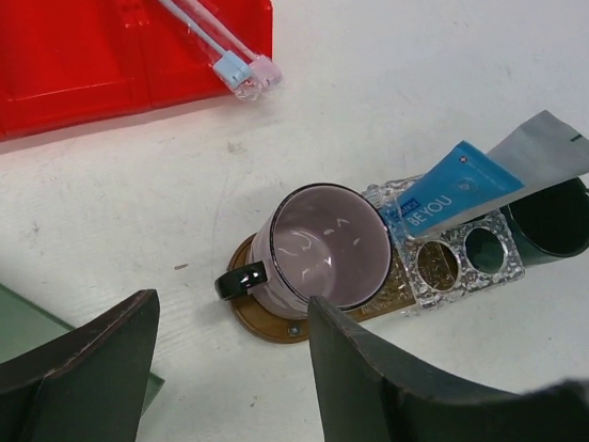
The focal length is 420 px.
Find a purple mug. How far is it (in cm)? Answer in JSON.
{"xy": [324, 245], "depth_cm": 36.0}
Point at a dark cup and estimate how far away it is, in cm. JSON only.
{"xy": [547, 220], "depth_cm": 37.4}
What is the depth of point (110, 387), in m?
0.10
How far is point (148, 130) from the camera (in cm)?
39.4
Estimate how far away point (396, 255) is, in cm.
30.2
